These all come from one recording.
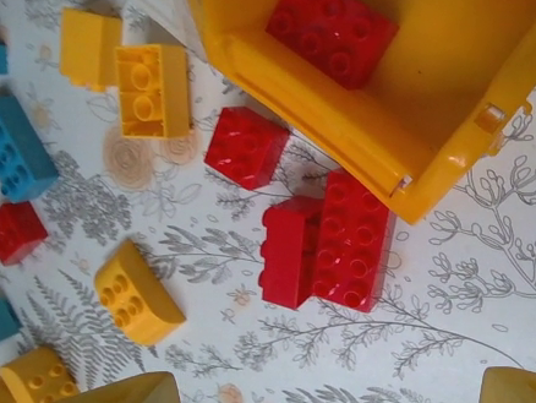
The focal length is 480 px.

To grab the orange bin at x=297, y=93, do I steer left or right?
left

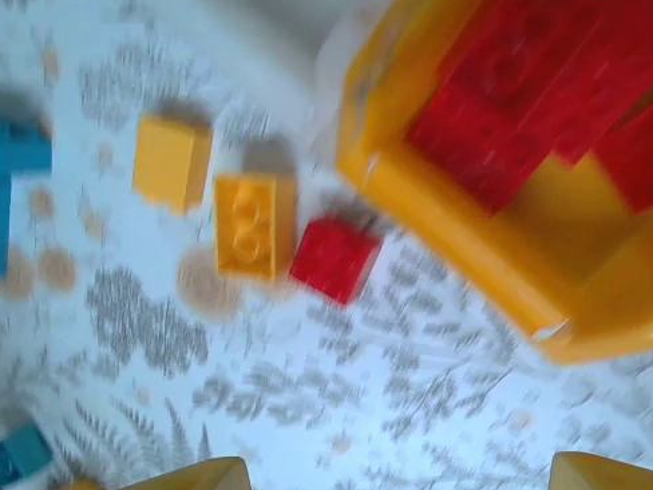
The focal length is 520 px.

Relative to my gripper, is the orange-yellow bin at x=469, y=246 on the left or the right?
right

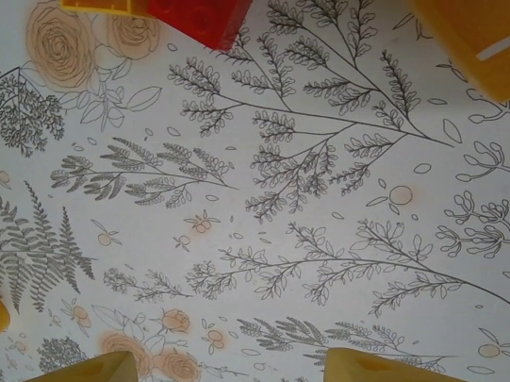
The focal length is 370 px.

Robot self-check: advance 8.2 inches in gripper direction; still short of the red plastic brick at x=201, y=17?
no

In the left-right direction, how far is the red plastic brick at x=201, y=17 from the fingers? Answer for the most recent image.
0.4 inches left

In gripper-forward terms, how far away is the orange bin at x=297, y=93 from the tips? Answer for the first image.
4.9 inches

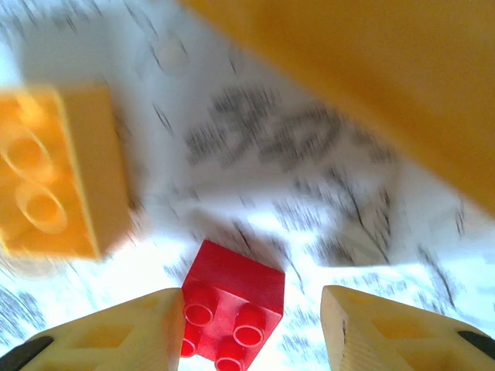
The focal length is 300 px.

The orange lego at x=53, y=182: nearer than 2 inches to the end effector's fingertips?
no

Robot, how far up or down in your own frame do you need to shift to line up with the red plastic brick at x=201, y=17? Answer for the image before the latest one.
3.3 inches up

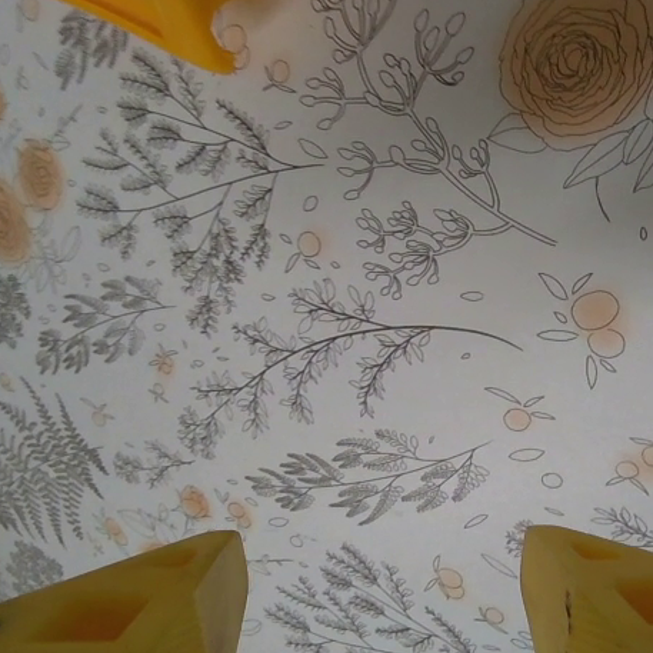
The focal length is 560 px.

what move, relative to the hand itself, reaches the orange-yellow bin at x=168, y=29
2.2 inches left; 3.3 inches up; 3.8 inches forward

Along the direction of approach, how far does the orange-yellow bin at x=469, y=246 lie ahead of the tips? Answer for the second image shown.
4.3 inches

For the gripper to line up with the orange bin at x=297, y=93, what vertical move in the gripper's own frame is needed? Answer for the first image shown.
1.3 inches up

